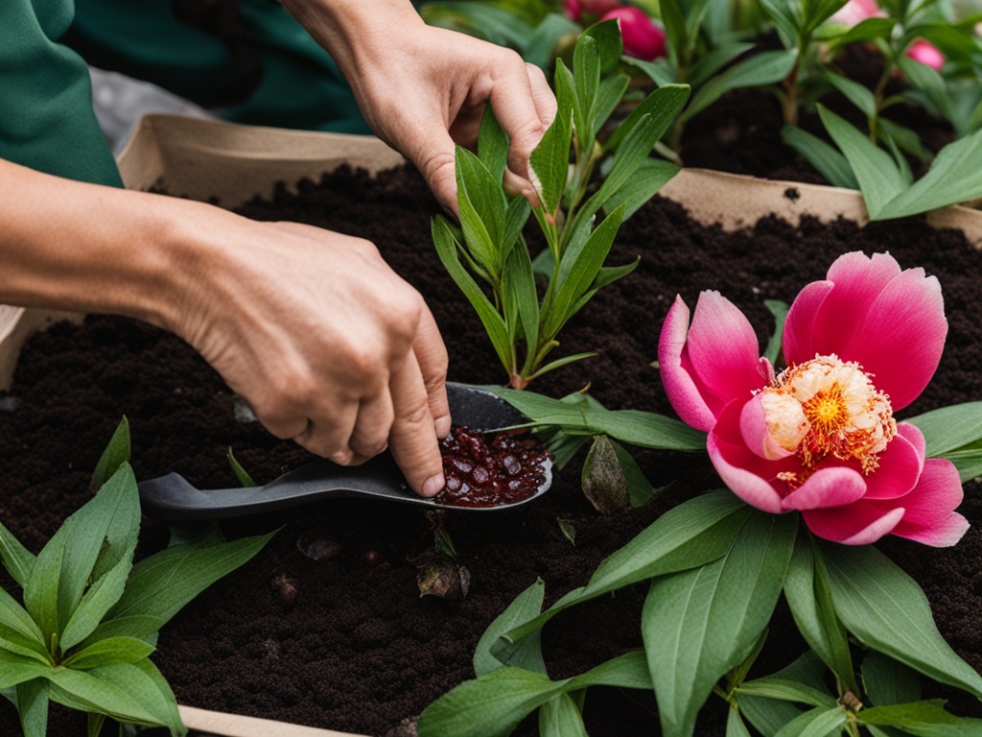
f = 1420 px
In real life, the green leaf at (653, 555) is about 16.0 cm long.
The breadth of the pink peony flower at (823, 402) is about 20.3 cm.
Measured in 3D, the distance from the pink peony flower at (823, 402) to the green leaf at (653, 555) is 12.6 cm.
